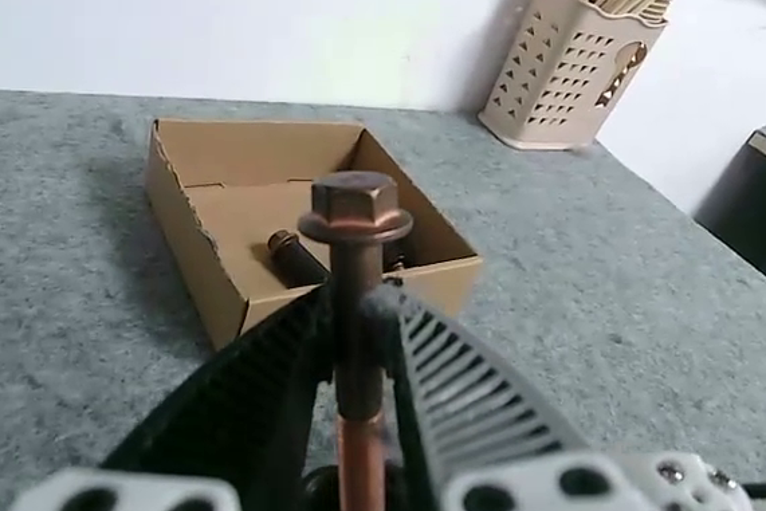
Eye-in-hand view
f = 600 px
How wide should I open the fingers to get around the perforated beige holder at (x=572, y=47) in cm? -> 12.9 centimetres
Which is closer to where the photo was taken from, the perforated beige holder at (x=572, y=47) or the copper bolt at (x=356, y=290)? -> the copper bolt
